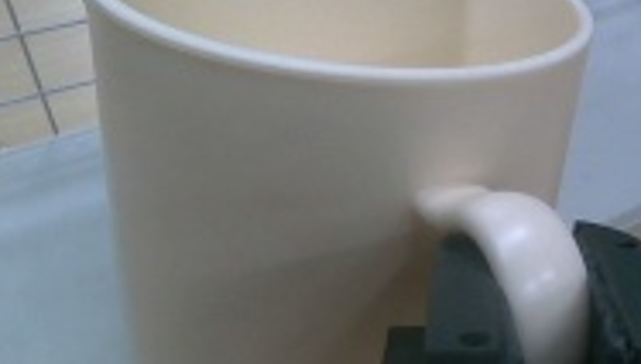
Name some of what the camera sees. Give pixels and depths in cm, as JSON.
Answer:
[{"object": "cream mug", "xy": [323, 173], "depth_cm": 9.9}]

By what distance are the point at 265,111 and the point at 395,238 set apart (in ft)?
0.093

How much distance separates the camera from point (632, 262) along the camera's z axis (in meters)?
0.089

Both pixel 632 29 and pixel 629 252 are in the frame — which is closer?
pixel 629 252

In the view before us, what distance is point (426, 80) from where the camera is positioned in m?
0.093

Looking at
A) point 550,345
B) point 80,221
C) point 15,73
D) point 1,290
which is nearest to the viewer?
point 550,345

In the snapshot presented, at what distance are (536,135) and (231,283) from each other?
53 millimetres

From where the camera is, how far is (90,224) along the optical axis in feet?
0.937

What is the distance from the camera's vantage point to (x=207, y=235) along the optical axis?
0.115 meters

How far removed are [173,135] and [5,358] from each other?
0.556 ft

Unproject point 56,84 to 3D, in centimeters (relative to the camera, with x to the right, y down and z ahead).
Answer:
(-11.9, -4.4, 37.6)

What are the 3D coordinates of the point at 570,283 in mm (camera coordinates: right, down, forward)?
(30, 12, 85)

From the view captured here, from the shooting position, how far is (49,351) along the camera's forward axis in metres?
0.245

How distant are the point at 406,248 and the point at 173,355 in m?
0.058

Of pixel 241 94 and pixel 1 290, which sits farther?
pixel 1 290

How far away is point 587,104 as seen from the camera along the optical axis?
0.336m

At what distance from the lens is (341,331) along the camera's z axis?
0.411ft

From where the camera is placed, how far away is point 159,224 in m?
0.123
